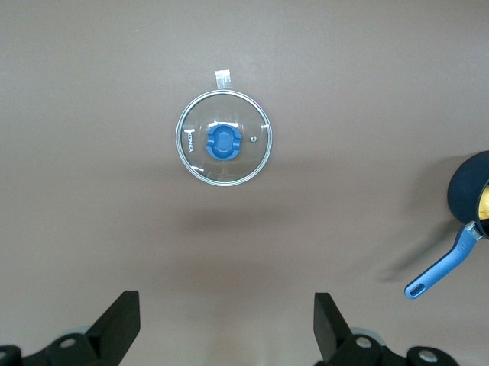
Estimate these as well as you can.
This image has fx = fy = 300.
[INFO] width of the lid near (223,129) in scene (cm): 16.9
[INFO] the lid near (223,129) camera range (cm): 48.4
